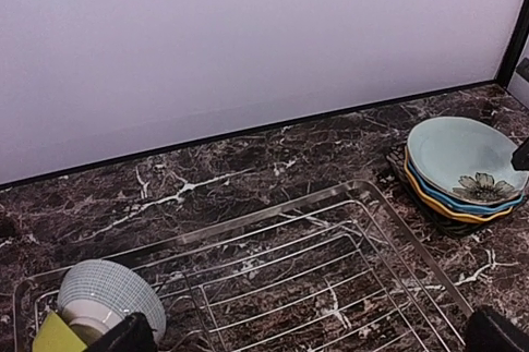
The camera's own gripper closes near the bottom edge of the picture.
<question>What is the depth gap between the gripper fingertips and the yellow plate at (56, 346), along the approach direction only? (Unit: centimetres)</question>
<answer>The remaining forward travel before the fingers are even with the yellow plate at (56, 346) is 7.0 cm.</answer>
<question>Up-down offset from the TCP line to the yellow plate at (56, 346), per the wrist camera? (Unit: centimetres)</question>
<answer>For the arm to point straight at the yellow plate at (56, 346), its up/down shift in the gripper's own frame is 15.4 cm down.</answer>
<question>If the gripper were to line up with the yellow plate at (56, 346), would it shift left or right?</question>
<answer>Relative to the gripper, the yellow plate at (56, 346) is on the left.</answer>
